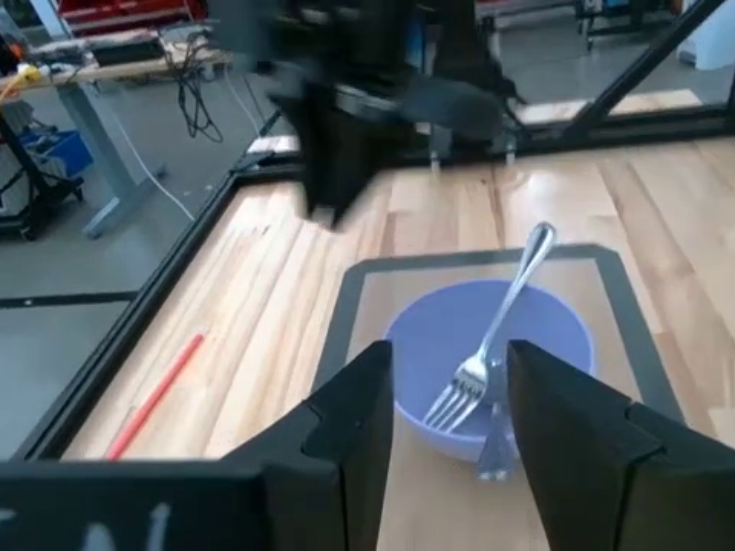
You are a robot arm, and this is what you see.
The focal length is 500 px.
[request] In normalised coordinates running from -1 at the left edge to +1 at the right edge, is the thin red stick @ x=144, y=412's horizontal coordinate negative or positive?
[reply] negative
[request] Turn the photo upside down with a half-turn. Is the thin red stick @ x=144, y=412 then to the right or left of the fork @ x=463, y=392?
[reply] right
